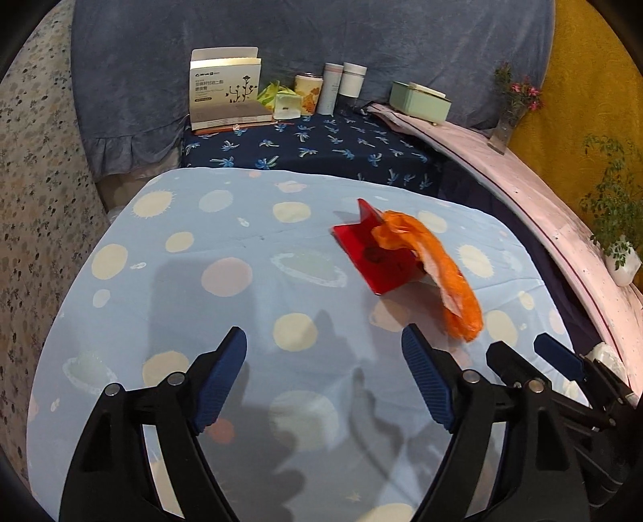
depth of the spot at pixel column 241, row 273 ... 22.2 cm
the spot at pixel column 316, row 221 distance from viewpoint ... 28.6 cm
the spot at pixel column 491, row 329 depth (from camera) ... 21.9 cm
the spot at pixel column 424, row 440/the spot at pixel column 241, row 165 farther from lens ... The spot at pixel column 241, row 165
the spot at pixel column 371, row 268 camera distance ... 24.6 cm
the spot at pixel column 252, row 349 depth (from camera) ... 17.4 cm
measured distance the spot at pixel column 252, row 349 to the spot at pixel column 491, row 329 ... 24.4 cm
direct distance the spot at pixel column 316, row 221–the spot at pixel column 424, row 440 ... 25.0 cm
